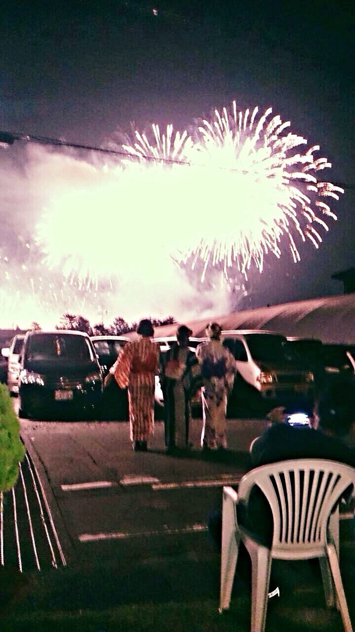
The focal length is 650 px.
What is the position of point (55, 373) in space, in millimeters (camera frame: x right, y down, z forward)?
(-2392, 1126, 12766)

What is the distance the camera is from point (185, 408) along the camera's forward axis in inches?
348

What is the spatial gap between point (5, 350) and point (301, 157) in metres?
8.73

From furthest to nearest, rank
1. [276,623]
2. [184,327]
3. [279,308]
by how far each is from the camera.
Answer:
[279,308], [184,327], [276,623]

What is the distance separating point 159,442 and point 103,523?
4397 mm

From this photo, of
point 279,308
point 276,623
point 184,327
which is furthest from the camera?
point 279,308

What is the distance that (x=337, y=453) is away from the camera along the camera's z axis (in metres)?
3.63

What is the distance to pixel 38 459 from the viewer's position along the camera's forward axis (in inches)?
326

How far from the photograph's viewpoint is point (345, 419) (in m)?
8.83

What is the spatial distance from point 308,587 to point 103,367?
12.0 meters

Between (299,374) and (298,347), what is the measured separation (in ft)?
5.68

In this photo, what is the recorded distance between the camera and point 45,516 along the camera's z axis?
5730 mm

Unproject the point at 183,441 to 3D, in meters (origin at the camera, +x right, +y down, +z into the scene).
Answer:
(0.08, 1.72, 8.94)

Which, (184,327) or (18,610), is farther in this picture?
(184,327)

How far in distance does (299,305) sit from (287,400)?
24.3 meters

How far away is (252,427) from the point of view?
37.9 ft

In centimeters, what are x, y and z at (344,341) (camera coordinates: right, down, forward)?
(706, 109, 2745)

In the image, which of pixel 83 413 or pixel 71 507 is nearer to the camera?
pixel 71 507

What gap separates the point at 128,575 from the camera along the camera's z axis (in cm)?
438

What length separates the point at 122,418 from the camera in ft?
42.1

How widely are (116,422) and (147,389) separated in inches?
143

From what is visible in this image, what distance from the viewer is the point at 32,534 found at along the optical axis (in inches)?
206

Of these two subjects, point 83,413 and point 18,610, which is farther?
point 83,413
